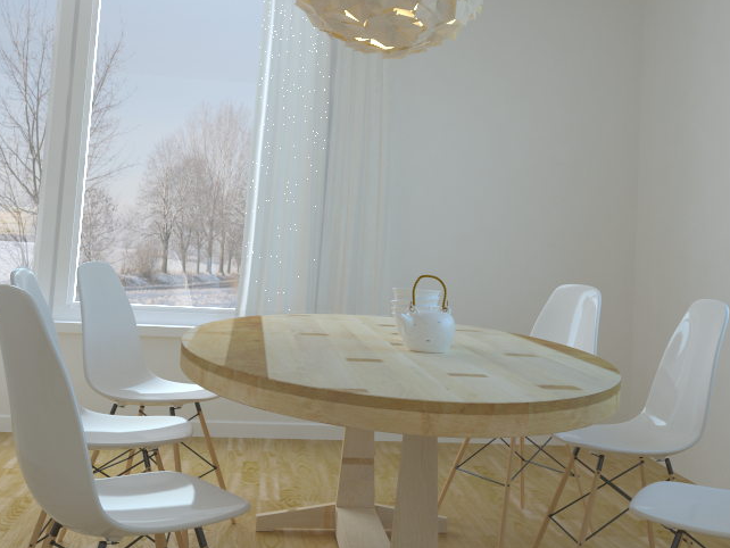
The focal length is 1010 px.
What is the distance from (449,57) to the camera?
5.35m

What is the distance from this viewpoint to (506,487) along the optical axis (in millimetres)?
3615

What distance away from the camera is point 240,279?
17.2 feet

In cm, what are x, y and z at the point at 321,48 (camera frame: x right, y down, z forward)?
(-23, -118, 521)

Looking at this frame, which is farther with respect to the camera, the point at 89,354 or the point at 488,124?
the point at 488,124

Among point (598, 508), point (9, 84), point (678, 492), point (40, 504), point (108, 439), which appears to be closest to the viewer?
point (40, 504)

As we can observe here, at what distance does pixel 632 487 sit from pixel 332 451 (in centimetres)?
143

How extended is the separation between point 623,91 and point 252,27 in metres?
2.07

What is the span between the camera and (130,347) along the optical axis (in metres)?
3.77

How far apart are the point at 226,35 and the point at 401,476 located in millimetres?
3483

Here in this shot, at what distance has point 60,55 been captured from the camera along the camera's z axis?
5.19 meters

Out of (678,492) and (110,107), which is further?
(110,107)

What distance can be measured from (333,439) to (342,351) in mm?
2705

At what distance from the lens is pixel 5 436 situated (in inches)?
200

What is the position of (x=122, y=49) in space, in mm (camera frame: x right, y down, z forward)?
(-1274, -1177, 5252)

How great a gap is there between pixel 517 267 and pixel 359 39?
104 inches

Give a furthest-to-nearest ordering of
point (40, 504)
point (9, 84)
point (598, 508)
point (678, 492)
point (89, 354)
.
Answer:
point (9, 84) → point (598, 508) → point (89, 354) → point (678, 492) → point (40, 504)

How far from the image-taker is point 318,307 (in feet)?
17.1

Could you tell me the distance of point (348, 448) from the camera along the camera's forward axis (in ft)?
12.0

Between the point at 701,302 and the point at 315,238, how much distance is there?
241cm

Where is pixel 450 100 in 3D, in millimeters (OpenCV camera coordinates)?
(463, -934, 5357)

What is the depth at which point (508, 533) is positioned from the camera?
3759 mm

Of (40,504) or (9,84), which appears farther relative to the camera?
(9,84)
